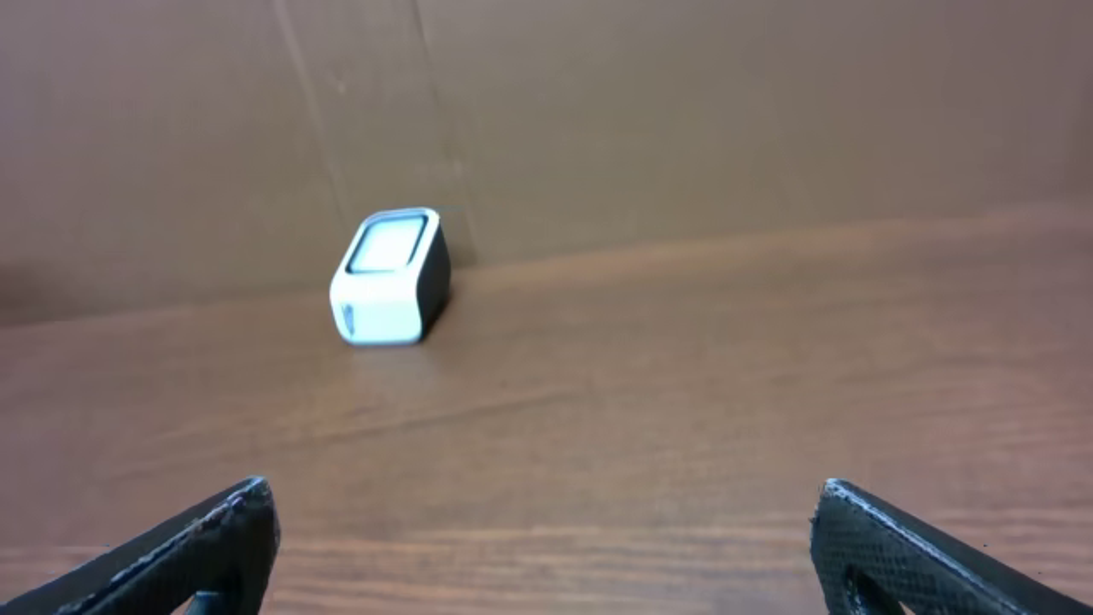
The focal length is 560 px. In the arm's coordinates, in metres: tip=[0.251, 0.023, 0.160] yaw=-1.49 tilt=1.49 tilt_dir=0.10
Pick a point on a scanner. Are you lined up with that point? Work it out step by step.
Scanner: at (391, 279)
Where the gripper would land if lowered straight down: below the image
Offset right in the image ~ -0.161 m
Offset up in the image ~ 0.379 m
Image right, in the arm's axes = (cos(yaw), sin(yaw)) = (cos(-1.49), sin(-1.49)) = (0.081, -0.997)
Image up, in the arm's axes = (-sin(yaw), cos(yaw)) = (0.997, 0.081)
Move = offset right * image right + offset up * image up = -0.161 * (0.081, -0.997) + 0.379 * (0.997, 0.081) = (0.365, 0.191) m
Target = tip + move = (0.251, 0.023) + (0.365, 0.191) = (0.616, 0.214) m
Distance to move = sqrt(0.365**2 + 0.191**2) = 0.412 m
Lined up (within 0.02 m)? 0.412 >= 0.02, so no
